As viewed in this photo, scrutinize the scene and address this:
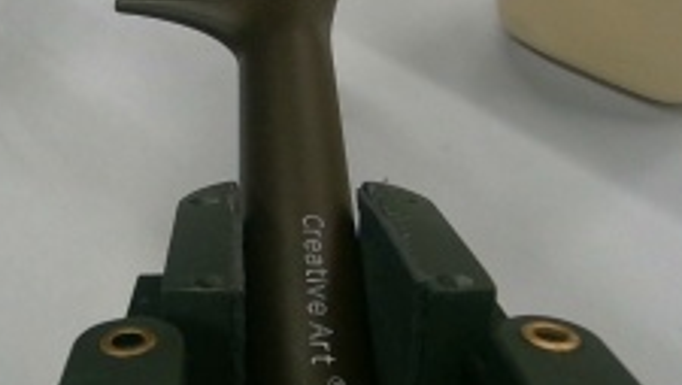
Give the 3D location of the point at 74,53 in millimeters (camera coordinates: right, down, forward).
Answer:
(-115, -60, 277)

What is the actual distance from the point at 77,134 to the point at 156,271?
0.077m

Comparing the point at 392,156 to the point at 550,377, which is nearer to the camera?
the point at 550,377

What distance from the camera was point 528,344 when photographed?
7.3cm

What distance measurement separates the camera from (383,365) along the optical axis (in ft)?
0.276

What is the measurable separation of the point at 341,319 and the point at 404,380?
1.4 cm

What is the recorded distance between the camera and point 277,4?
12.7 cm

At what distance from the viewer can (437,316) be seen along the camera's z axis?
0.074 metres

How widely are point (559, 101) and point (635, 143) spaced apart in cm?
2.7

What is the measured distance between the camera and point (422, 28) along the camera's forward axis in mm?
259

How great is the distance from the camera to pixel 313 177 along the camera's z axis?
0.097m

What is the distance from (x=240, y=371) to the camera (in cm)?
7.5

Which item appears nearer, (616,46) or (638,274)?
(638,274)

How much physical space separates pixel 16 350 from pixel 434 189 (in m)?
0.140

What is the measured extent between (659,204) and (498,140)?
4.9 cm

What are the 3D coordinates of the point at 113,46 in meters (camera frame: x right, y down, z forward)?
(-0.097, -0.062, 0.275)

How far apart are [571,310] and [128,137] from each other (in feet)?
0.529

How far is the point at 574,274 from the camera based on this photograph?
190mm

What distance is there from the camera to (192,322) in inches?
2.86

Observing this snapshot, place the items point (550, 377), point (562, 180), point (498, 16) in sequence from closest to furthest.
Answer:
point (550, 377) → point (562, 180) → point (498, 16)

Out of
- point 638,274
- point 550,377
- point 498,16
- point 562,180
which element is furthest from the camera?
point 498,16

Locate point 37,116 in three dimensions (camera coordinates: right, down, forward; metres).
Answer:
(-0.122, -0.031, 0.255)

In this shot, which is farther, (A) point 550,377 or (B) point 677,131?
(B) point 677,131
